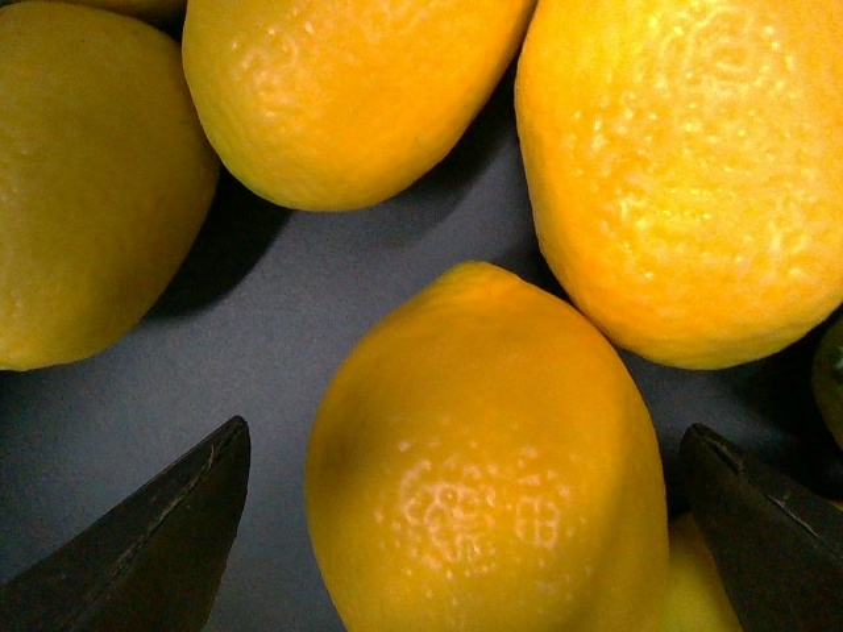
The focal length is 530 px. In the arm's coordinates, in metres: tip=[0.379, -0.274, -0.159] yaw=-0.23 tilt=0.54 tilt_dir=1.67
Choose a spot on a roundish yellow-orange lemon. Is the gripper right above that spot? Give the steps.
Roundish yellow-orange lemon: at (486, 460)
Where the gripper would land: (463, 439)
Offset right in the image ≈ 0.006 m
Offset up in the image ≈ 0.005 m (measured in the arm's xy plane; from this camera angle, the point appears below the landing spot)
Image right, in the arm's axes = (cos(yaw), sin(yaw)) = (cos(-0.23), sin(-0.23)) = (0.974, -0.228)
Image up, in the arm's axes = (-sin(yaw), cos(yaw)) = (0.228, 0.974)
Move = offset right * image right + offset up * image up = 0.006 * (0.974, -0.228) + 0.005 * (0.228, 0.974) = (0.007, 0.004) m
Goal = tip + move = (0.379, -0.274) + (0.007, 0.004) = (0.386, -0.270) m
Length of the move = sqrt(0.007^2 + 0.004^2) = 0.008 m
Lined up (within 0.02 m)? 0.008 < 0.02, so yes
